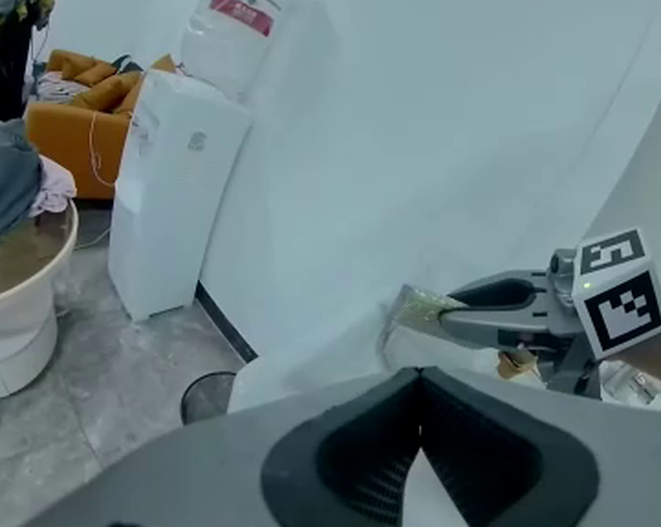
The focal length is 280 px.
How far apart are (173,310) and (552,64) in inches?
62.77

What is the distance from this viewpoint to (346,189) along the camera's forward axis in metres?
0.748

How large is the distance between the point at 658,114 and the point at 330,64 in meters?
0.966

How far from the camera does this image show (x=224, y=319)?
1224 mm

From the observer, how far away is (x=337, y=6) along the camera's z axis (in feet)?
2.284

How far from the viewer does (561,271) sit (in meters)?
0.189

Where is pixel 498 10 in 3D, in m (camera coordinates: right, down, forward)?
(0.364, -0.619, 0.421)

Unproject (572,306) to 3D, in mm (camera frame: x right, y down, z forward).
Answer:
(185, 40, 164)

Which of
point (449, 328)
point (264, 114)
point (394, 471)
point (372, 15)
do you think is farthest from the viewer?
point (264, 114)

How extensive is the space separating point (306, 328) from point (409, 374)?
842 mm

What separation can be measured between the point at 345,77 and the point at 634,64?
749mm

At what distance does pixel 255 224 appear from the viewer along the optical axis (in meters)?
1.003

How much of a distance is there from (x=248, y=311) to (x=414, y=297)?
3.092 ft

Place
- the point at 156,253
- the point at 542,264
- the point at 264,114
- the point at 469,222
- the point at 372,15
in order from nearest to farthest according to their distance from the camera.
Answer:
the point at 542,264, the point at 469,222, the point at 372,15, the point at 264,114, the point at 156,253

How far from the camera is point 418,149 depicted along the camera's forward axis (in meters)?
0.606

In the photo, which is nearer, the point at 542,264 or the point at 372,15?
the point at 542,264

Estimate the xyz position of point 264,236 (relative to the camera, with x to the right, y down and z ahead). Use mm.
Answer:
(-228, -89, 980)

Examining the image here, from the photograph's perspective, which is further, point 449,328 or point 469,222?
point 469,222

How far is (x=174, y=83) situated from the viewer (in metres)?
0.730

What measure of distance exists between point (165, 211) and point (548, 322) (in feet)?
3.576

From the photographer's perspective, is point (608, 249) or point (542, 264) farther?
point (542, 264)

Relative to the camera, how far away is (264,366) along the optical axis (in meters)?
0.201

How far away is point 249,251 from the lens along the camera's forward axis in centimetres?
104.1
